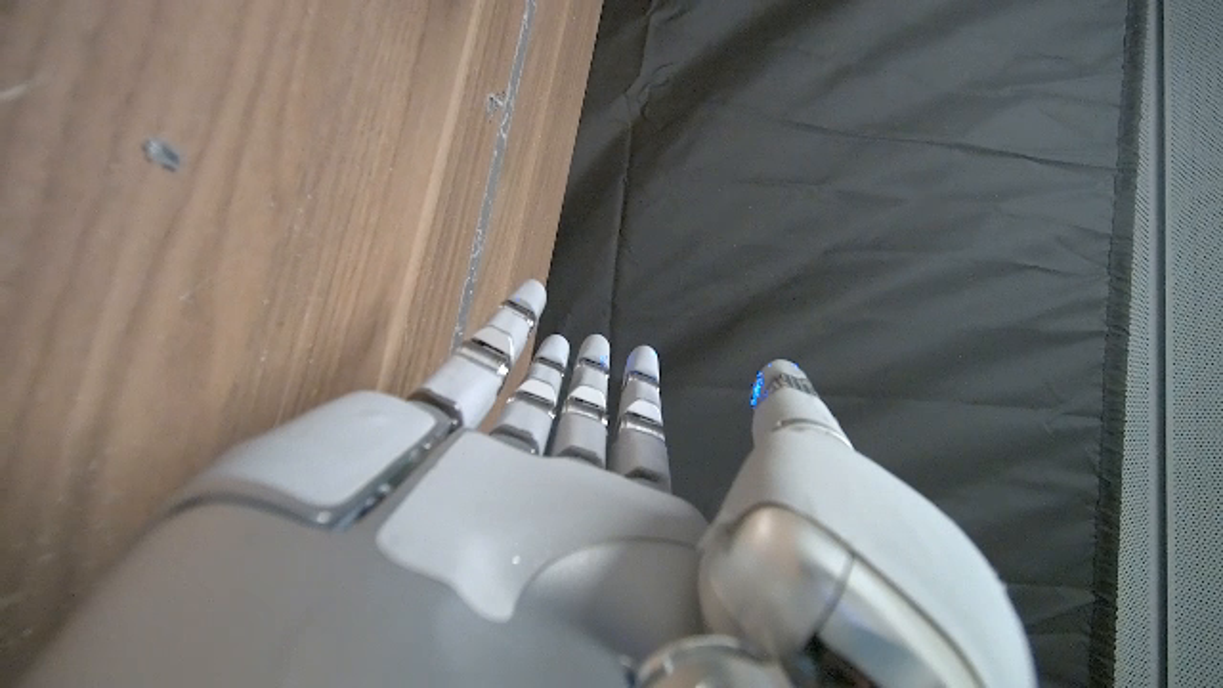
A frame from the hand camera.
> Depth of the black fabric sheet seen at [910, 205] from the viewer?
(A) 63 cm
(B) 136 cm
A
